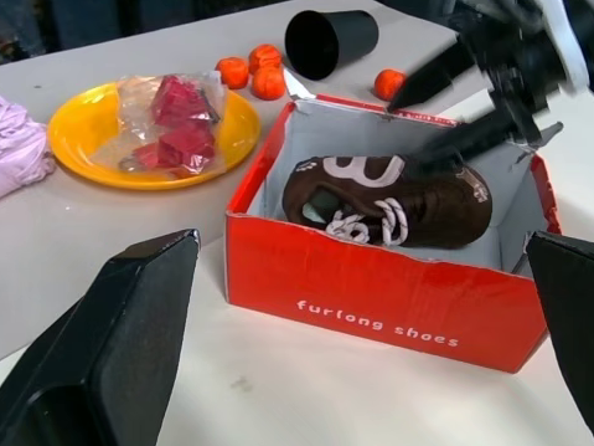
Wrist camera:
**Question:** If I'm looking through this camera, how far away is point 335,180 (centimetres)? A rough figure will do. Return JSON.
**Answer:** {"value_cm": 32}

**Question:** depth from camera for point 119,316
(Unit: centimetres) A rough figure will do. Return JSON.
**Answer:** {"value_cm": 7}

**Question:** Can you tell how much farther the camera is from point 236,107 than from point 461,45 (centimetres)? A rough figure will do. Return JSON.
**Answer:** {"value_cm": 18}

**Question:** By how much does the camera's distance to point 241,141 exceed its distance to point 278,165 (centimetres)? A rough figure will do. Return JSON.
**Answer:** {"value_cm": 9}

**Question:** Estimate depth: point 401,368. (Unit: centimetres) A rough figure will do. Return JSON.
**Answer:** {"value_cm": 30}

